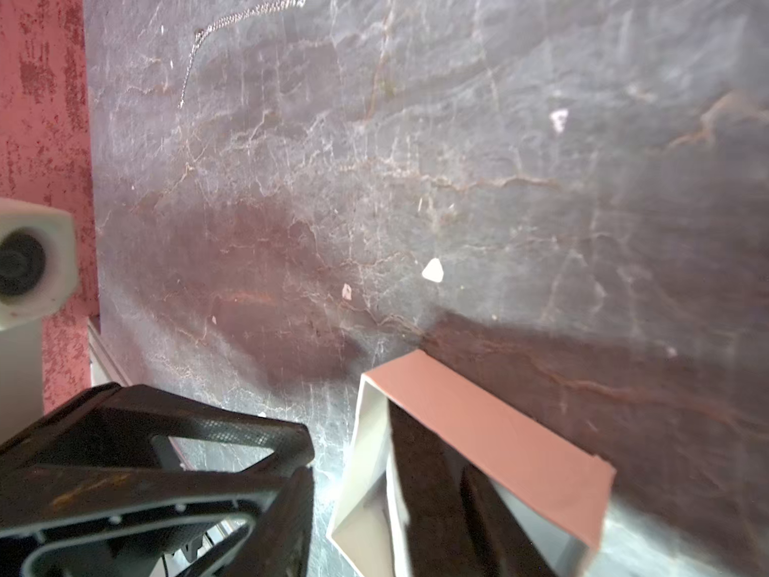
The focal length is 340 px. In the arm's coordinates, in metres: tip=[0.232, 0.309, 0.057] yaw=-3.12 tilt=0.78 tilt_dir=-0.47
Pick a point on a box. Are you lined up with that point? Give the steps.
Box: at (479, 419)
Where the gripper would land if lowered vertically: (463, 426)
Offset right in the image ≈ 0.013 m
Offset up in the image ≈ 0.013 m
Image right, in the arm's axes = (cos(yaw), sin(yaw)) = (cos(-3.12), sin(-3.12)) = (-1.000, -0.022)
Image up, in the arm's axes = (-sin(yaw), cos(yaw)) = (0.022, -1.000)
Move = offset right × image right + offset up × image up = 0.013 × (-1.000, -0.022) + 0.013 × (0.022, -1.000) = (-0.013, -0.013) m
Target = tip + move = (0.232, 0.309) + (-0.013, -0.013) = (0.219, 0.296) m
Length of the move = √((-0.013)² + (-0.013)²) = 0.018 m
Lined up (within 0.02 m)? 0.018 < 0.02, so yes
